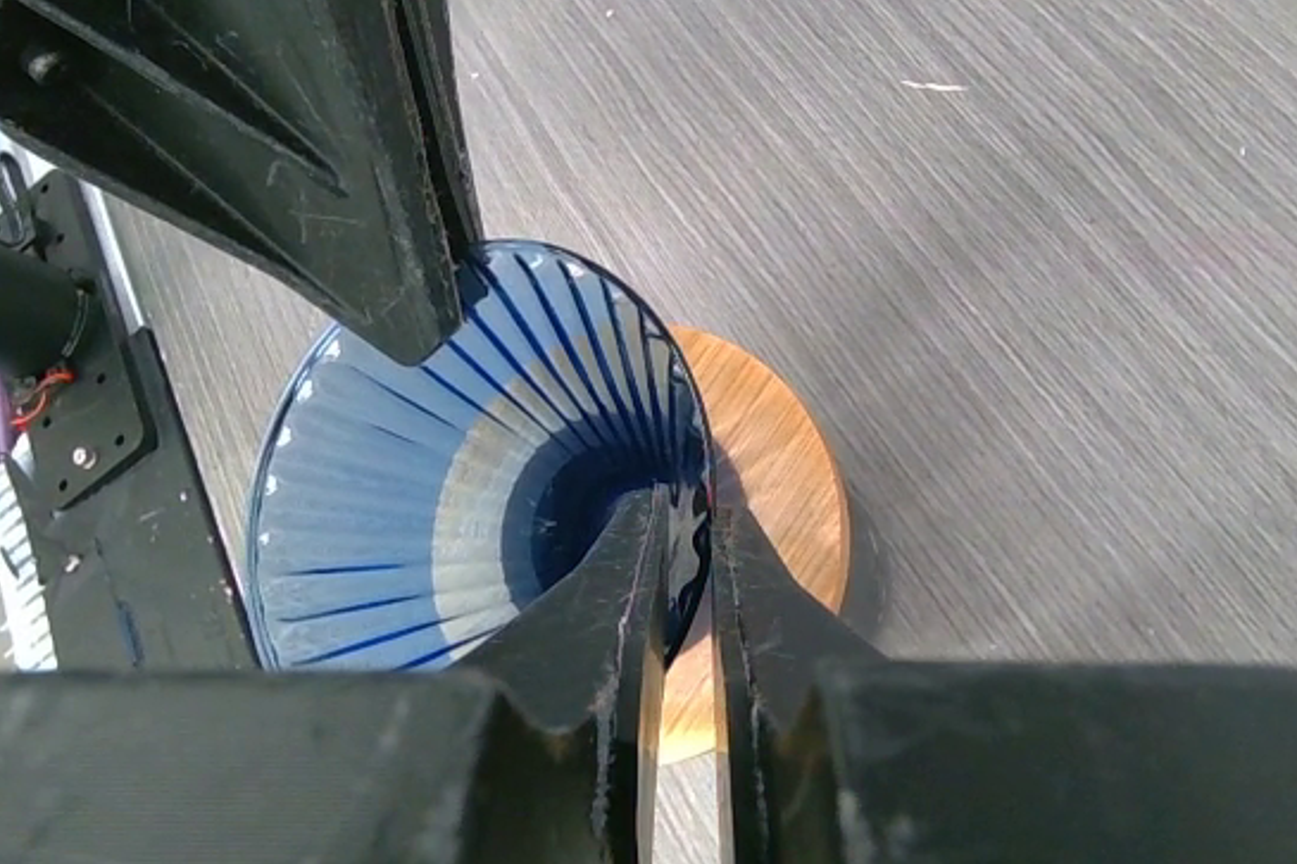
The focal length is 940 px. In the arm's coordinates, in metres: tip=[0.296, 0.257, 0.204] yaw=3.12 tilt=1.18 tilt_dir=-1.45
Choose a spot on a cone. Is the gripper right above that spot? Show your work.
Cone: pixel (417, 534)
Going straight down, the gripper lands at: (688, 523)
Offset right in the picture ≈ -0.071 m
Offset up in the picture ≈ 0.005 m
Picture right, in the arm's axes = (cos(yaw), sin(yaw)) = (cos(3.12), sin(3.12)) = (-1.000, 0.022)
Picture up, in the arm's axes = (-sin(yaw), cos(yaw)) = (-0.022, -1.000)
Move = offset right × picture right + offset up × picture up = -0.071 × (-1.000, 0.022) + 0.005 × (-0.022, -1.000) = (0.071, -0.007) m
Goal = tip + move = (0.296, 0.257) + (0.071, -0.007) = (0.367, 0.250) m
Distance to move = √(0.071² + (-0.007)²) = 0.071 m
Lined up (within 0.02 m)? 0.071 ≥ 0.02, so no
